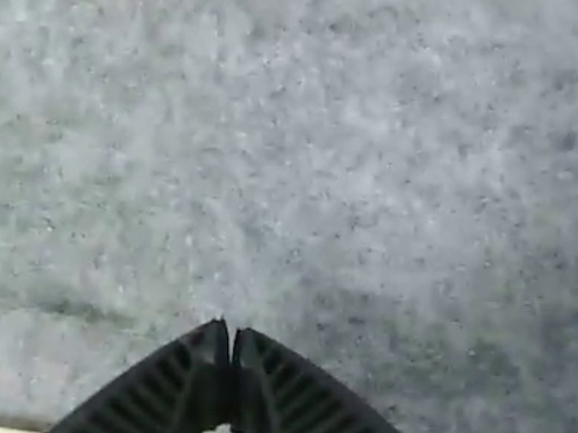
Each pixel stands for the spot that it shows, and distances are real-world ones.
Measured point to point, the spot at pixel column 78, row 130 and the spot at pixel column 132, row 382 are 7.9 cm apart.
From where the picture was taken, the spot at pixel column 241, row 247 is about 15.5 cm away.
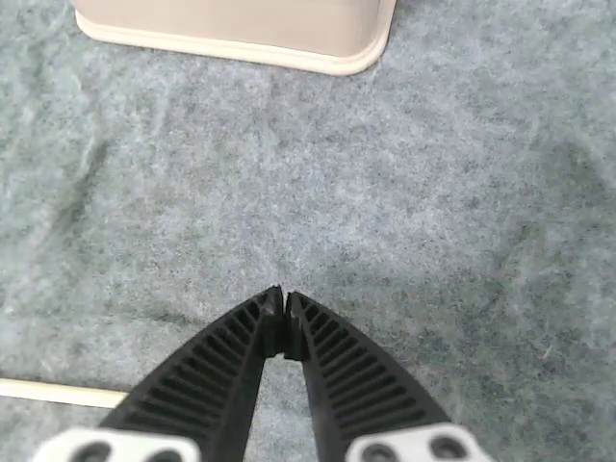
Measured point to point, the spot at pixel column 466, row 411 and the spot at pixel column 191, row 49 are 17.8 cm apart.
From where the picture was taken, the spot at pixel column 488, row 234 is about 15.7 cm away.
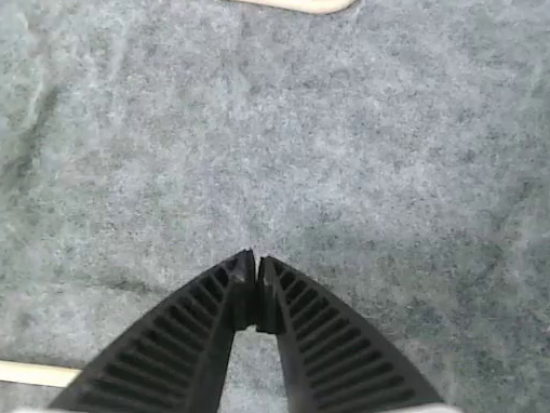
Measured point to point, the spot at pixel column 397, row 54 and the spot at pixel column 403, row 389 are 12.6 cm apart.
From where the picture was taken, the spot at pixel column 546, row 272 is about 14.5 cm away.
